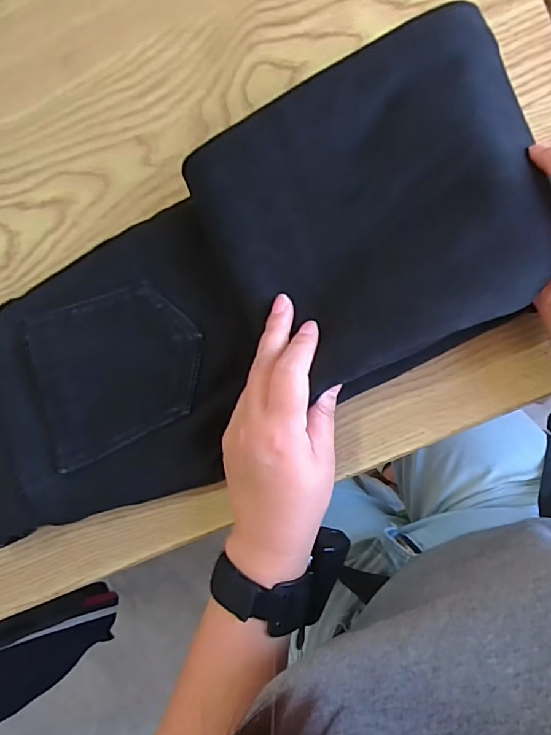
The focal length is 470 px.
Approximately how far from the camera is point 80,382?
346mm

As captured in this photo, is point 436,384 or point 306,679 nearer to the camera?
point 306,679

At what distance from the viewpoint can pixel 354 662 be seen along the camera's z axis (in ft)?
0.650

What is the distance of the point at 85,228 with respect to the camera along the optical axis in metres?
0.415

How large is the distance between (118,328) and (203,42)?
223 millimetres

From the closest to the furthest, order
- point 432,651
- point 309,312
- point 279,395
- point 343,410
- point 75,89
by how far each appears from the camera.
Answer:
point 432,651, point 279,395, point 309,312, point 343,410, point 75,89

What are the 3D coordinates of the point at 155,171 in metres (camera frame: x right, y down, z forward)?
(-0.083, -0.138, 0.408)

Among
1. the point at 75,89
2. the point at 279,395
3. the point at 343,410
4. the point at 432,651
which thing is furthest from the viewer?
the point at 75,89

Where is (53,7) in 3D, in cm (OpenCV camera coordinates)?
(-16.3, -26.8, 46.0)

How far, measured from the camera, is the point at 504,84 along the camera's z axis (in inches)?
11.78

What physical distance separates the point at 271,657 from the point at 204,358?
0.665 ft

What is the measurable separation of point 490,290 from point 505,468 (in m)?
0.286

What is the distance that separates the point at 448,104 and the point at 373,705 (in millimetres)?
313

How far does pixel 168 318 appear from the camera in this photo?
350mm

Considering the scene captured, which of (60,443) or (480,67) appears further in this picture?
(60,443)

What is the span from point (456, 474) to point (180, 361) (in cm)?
31.9

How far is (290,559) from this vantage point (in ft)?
0.910

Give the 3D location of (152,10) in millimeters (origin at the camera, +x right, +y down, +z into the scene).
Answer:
(-82, -253, 425)

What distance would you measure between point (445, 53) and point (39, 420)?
0.335m

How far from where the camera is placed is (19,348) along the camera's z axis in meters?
0.360

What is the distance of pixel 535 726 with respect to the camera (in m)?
0.135

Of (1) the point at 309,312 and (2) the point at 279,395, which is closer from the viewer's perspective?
(2) the point at 279,395

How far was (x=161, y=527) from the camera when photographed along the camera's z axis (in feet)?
1.163
